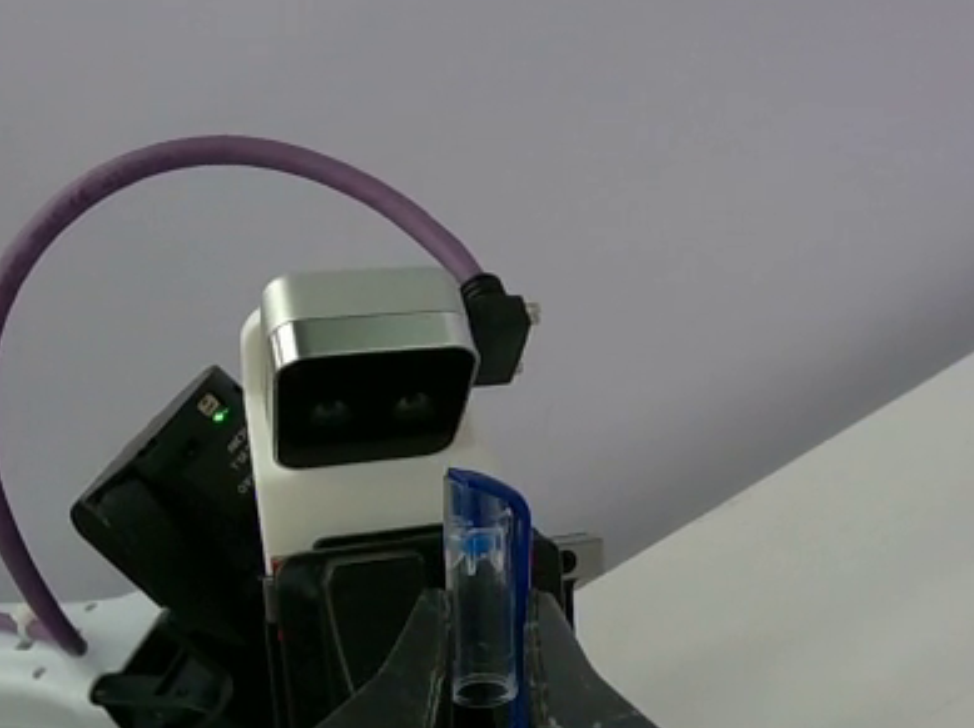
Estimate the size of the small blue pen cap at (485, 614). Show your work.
Real size ≈ 3.3 cm
Opposite edges: (485, 476), (485, 706)
Size in pixels = 706 - 476 = 230 px
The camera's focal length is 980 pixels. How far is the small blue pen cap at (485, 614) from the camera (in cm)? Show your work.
Distance from the camera = focal length * real size / size in pixels = 980 * 3.3 / 230 = 14.1 cm
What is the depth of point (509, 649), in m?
0.14
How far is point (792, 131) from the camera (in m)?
0.66
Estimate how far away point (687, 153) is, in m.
0.65
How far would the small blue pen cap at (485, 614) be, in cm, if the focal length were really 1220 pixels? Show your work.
Distance from the camera = focal length * real size / size in pixels = 1220 * 3.3 / 230 = 17.5 cm
